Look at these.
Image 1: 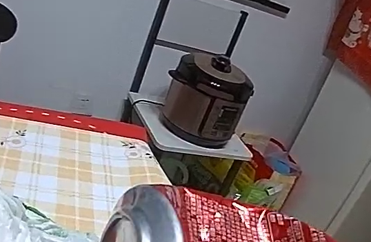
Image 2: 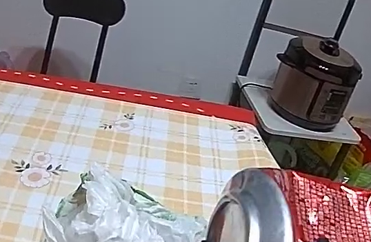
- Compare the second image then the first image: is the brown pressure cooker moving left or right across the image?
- left
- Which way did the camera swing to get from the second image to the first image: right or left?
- right
